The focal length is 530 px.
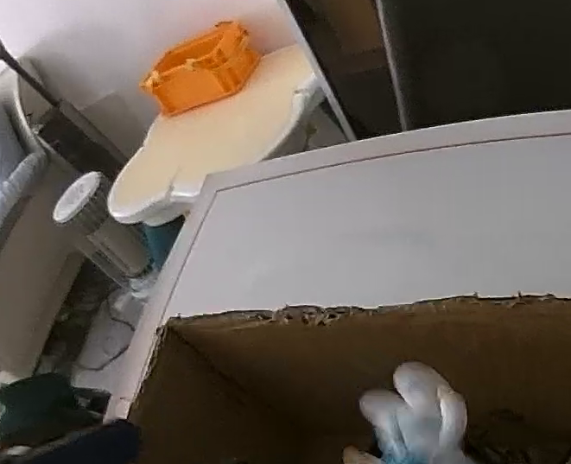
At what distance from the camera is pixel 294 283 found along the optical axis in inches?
18.42

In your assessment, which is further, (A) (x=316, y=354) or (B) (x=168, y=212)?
(B) (x=168, y=212)

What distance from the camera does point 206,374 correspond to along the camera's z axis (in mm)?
283

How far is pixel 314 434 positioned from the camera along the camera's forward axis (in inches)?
13.28

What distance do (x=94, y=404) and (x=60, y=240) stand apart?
152.3 centimetres

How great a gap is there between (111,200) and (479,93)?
102.0 cm

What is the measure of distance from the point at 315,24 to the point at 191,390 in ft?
3.31

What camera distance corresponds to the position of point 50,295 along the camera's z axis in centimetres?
189.5

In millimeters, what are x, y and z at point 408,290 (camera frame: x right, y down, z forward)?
(94, 45, 400)

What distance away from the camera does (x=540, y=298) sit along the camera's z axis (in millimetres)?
173

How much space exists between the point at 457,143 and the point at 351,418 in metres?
0.30

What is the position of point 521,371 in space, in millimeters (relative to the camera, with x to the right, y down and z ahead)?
(98, 57, 200)

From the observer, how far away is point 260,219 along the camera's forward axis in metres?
0.56

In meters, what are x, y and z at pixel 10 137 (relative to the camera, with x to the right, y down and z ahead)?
(-1.103, -0.415, 1.895)

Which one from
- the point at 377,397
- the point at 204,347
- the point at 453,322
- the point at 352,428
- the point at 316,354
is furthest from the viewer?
the point at 352,428

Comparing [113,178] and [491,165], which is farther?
[113,178]

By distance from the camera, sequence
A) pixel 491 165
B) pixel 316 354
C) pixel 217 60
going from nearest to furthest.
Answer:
pixel 316 354 → pixel 491 165 → pixel 217 60

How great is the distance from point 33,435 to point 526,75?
0.77 metres

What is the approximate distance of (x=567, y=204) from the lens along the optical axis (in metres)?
0.38

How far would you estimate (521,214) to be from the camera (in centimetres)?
39.7

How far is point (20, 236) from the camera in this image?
176.2cm

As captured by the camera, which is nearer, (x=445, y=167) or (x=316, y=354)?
(x=316, y=354)

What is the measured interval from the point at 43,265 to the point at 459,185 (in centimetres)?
177.6
